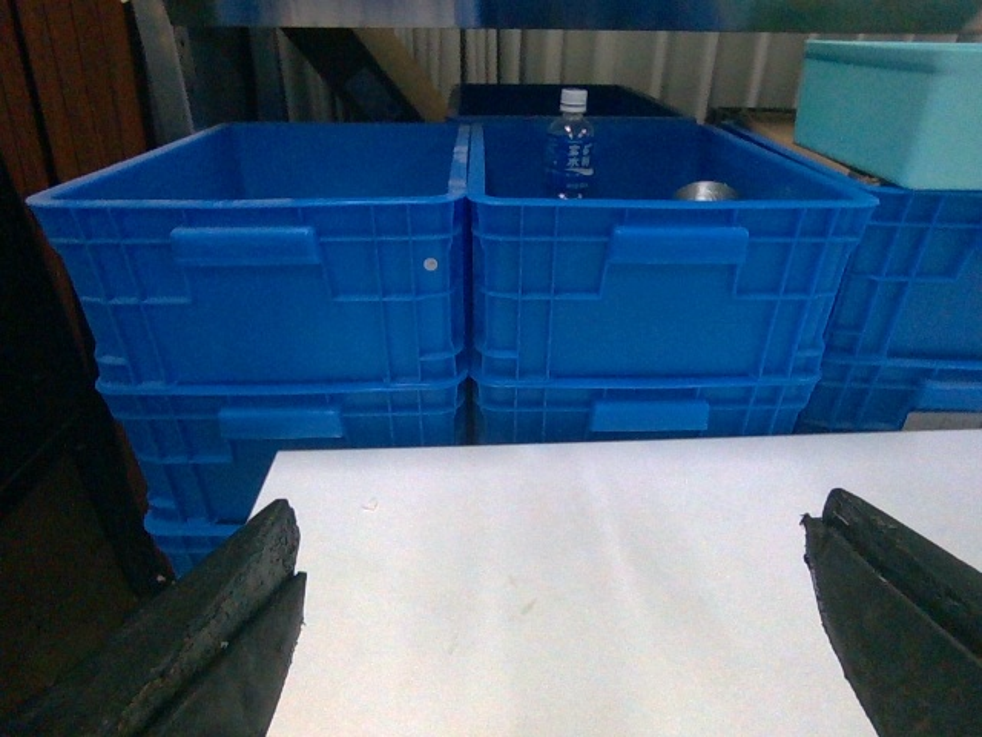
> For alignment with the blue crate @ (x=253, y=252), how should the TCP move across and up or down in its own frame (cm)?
Left: 18.5 centimetres and down: 7.2 centimetres.
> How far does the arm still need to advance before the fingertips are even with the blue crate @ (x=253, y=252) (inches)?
~13.9 inches.
